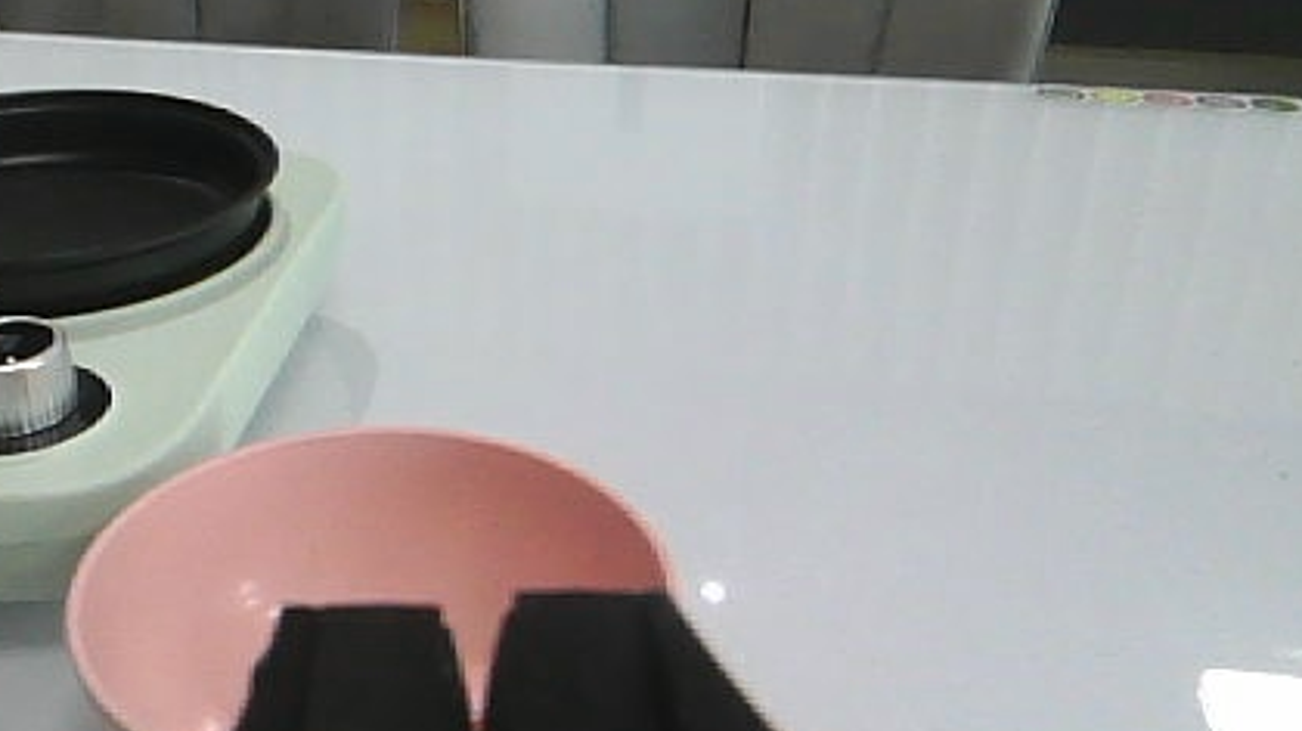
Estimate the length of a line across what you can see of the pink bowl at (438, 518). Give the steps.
True size ≈ 13.0 cm
Edges: (83, 675), (606, 490)
Size in pixels = sqrt((606 - 83)^2 + (675 - 490)^2) = 555 px
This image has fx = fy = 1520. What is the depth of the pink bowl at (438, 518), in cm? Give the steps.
Distance = focal length * true size / size in pixels = 1520 * 13.0 / 555 = 35.6 cm
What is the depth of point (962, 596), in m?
0.43
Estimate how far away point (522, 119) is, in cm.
80.7
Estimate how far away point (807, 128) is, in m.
0.79
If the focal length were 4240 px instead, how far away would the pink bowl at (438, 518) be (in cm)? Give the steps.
Distance = focal length * true size / size in pixels = 4240 * 13.0 / 555 = 99.3 cm
